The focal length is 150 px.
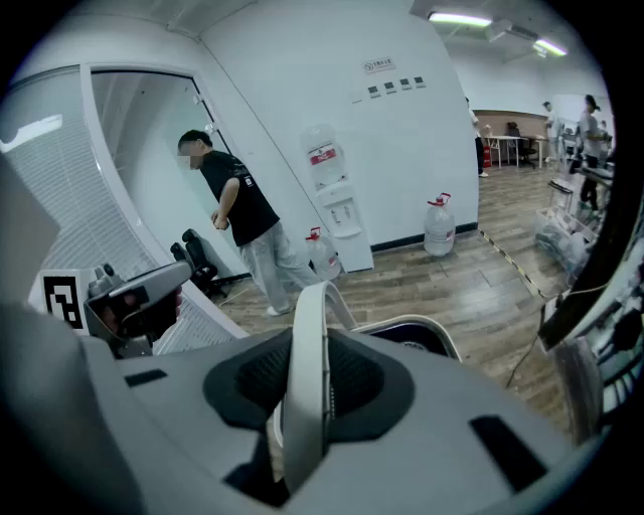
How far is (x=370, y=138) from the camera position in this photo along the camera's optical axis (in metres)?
0.986

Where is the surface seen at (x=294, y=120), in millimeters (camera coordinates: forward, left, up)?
(993, 210, 1126)

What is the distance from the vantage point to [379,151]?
103.5cm

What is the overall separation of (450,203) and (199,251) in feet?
11.165

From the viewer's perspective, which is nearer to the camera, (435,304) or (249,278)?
(435,304)

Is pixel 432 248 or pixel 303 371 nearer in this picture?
pixel 303 371

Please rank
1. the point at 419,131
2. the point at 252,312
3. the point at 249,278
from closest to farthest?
the point at 419,131 → the point at 252,312 → the point at 249,278

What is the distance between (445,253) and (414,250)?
0.286 m

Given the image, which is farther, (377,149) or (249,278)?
(249,278)

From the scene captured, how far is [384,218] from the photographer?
1398mm

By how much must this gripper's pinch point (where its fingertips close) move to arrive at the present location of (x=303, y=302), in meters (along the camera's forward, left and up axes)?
(0.005, 0.005, 0.019)

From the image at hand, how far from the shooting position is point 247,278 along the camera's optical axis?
2283 millimetres

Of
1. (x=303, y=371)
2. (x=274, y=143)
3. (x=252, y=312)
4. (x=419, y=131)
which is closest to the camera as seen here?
(x=303, y=371)

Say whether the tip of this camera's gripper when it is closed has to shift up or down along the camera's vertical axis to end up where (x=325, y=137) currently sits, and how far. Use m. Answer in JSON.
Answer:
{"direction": "up", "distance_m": 0.871}

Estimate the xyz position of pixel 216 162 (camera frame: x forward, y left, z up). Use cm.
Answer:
(68.7, 58.7, 54.1)

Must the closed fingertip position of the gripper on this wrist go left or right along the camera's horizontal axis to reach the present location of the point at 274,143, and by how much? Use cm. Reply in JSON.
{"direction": "left", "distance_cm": 40.0}

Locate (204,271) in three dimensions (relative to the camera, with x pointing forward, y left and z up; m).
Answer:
(2.079, 1.827, -0.222)

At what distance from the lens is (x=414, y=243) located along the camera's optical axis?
1392 millimetres

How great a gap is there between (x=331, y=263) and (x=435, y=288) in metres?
0.917

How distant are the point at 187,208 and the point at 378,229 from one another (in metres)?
2.687

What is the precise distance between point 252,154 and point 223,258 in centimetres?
182.6

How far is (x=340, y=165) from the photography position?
39.75 inches

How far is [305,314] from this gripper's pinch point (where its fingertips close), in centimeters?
1.2

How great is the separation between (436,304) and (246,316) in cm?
177.0

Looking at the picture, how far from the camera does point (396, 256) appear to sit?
4.436 feet

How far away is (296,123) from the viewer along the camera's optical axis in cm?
100.8

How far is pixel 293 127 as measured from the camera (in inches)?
40.67
